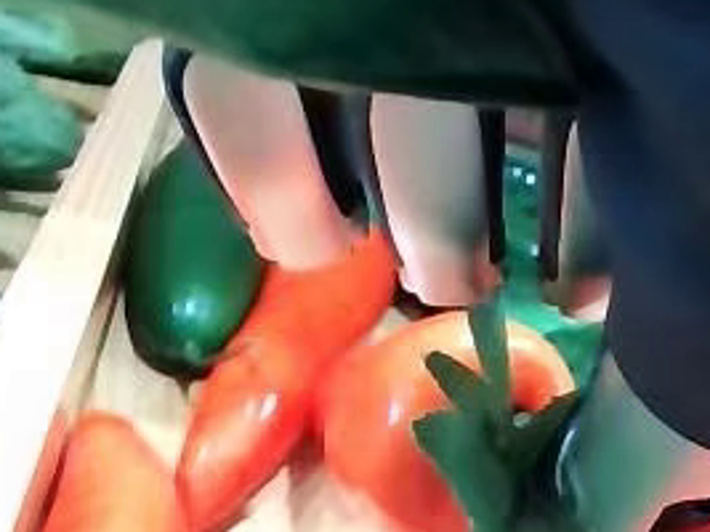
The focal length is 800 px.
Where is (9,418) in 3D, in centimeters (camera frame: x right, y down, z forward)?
(-5.6, 2.7, 14.8)

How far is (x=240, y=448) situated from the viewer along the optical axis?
205 mm

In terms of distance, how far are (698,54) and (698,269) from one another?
0.02 metres

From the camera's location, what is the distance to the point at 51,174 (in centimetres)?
35.9

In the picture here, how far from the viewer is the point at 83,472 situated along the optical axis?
0.17 meters

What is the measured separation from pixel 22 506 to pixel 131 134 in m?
0.17

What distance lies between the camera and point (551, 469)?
0.12 metres

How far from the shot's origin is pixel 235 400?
0.701 ft

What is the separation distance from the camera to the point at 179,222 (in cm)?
27.4

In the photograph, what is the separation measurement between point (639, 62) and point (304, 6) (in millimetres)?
31

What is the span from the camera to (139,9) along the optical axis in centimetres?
8.2

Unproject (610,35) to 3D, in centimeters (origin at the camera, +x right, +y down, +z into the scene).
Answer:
(2.0, -1.8, 6.4)

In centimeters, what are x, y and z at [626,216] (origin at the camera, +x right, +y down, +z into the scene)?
(2.4, -0.5, 7.1)

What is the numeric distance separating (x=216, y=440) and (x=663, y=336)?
14.9 cm

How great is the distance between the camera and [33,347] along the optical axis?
6.69 inches

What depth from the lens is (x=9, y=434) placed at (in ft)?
0.47
